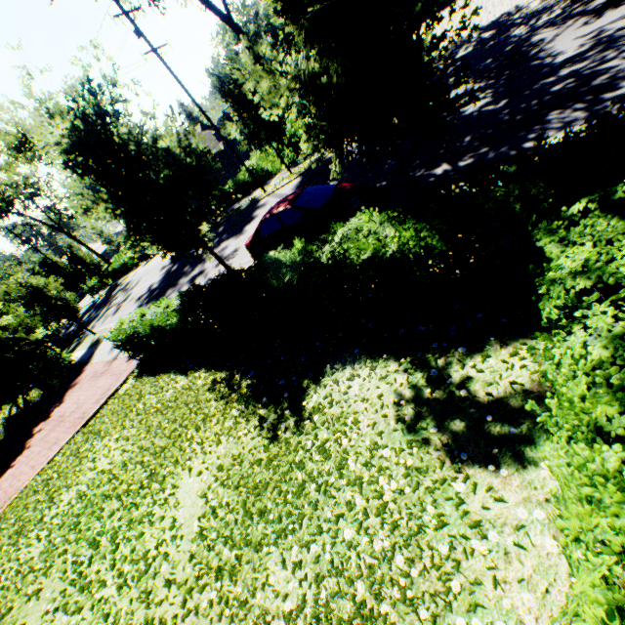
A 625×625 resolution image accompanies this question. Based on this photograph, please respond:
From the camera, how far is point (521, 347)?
156 inches

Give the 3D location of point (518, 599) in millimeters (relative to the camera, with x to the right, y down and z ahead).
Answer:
(1579, 2202, 2400)

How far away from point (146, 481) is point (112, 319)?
22813 millimetres

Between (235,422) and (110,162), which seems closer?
(235,422)

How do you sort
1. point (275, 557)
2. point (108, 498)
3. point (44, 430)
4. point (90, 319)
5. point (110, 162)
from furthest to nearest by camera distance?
1. point (90, 319)
2. point (44, 430)
3. point (110, 162)
4. point (108, 498)
5. point (275, 557)

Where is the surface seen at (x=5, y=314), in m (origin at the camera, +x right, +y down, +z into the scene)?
(-17.89, 0.14, 18.20)

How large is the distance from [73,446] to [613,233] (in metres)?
13.6

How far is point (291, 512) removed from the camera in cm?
393

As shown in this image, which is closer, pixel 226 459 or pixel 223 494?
pixel 223 494

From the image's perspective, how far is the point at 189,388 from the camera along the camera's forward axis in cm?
848

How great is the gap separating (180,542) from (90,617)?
160 centimetres

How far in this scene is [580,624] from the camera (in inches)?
55.3

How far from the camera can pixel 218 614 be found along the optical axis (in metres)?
3.53

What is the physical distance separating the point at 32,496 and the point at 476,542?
11845mm

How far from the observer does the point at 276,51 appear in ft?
209

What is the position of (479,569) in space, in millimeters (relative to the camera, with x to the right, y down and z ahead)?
(1383, 2125, 2580)

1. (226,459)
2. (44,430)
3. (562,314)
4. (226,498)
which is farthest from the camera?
(44,430)

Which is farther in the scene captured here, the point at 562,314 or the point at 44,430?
the point at 44,430

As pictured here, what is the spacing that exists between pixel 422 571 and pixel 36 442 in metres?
16.5

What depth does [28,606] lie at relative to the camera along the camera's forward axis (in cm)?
541

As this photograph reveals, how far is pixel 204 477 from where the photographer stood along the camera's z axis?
538cm

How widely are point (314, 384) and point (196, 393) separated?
12.7 ft

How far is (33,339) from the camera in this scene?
1834cm
